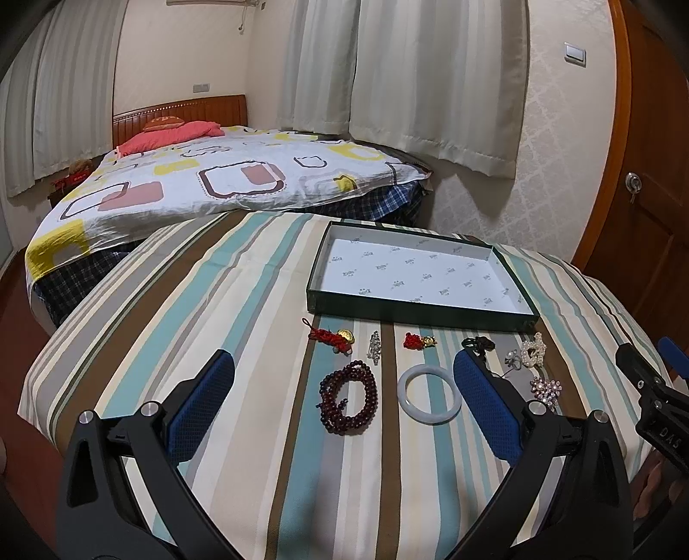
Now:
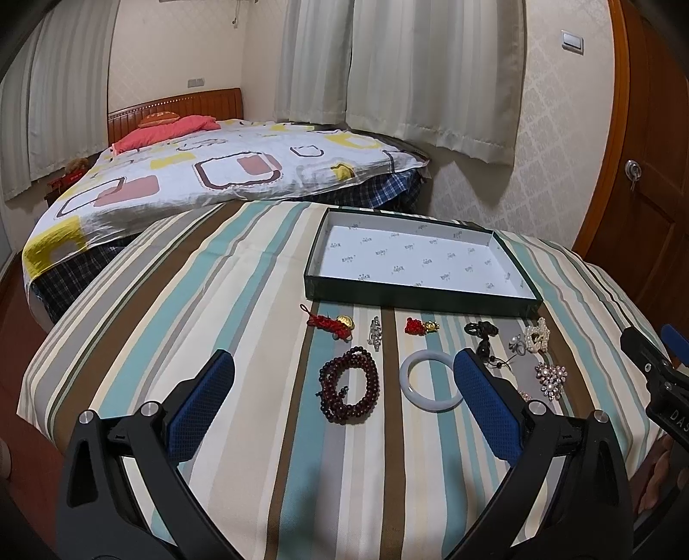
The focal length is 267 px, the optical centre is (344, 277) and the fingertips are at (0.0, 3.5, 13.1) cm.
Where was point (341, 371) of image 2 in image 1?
[340, 384]
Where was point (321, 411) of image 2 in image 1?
[321, 422]
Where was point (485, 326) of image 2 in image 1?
[482, 341]
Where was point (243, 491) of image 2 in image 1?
[244, 498]
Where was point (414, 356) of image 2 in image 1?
[411, 371]
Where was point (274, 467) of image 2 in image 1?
[274, 475]
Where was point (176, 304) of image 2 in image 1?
[180, 313]
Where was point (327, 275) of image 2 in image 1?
[328, 290]
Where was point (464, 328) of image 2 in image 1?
[461, 343]
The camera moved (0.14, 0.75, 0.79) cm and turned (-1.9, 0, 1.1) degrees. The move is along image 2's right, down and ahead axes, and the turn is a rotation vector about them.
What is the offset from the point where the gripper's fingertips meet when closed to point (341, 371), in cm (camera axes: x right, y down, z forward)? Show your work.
In image 1: (340, 384)
Lens distortion: small
With the camera's turn undone = (340, 384) rotated by (1.9, 0, -1.1) degrees = (342, 374)
Parallax in y = 374 - 371 = 3 px, too small to triangulate
Depth ≈ 24.2 cm
Right of the camera ≈ -0.4 cm
Down from the camera ≈ 8.9 cm
From the fingertips = (right, down, depth) - fingertips = (-0.4, 8.9, 24.2) - (0.0, 3.5, 13.1) = (-0.4, 5.4, 11.1) cm
Between the fingers? no
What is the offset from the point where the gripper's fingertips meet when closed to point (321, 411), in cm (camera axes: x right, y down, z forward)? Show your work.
In image 1: (321, 422)
Lens distortion: too large to triangulate
Depth ≈ 20.7 cm
Right of the camera ≈ -2.0 cm
Down from the camera ≈ 11.4 cm
From the fingertips = (right, down, depth) - fingertips = (-2.0, 11.4, 20.7) - (0.0, 3.5, 13.1) = (-2.0, 7.9, 7.6) cm
Between the fingers? no
